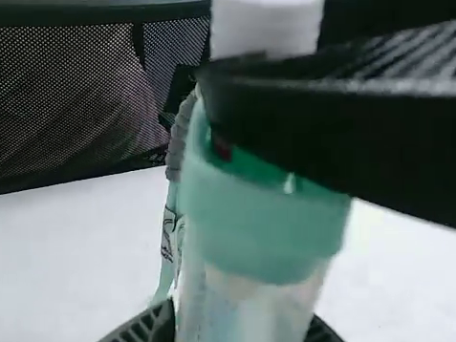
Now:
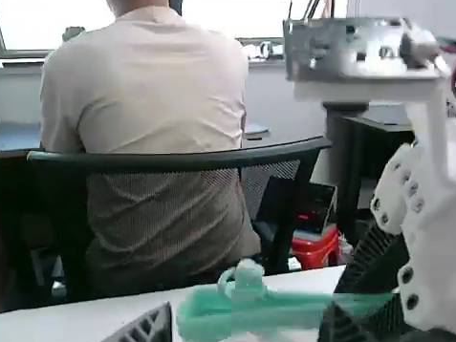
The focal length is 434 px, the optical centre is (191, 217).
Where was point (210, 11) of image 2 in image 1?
out of view
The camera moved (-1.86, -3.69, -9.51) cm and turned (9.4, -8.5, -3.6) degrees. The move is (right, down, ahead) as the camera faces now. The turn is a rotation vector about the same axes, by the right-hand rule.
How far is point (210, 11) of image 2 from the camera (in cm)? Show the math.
Match in image 1: out of view, so can't triangulate
Estimated depth: about 213.0 cm
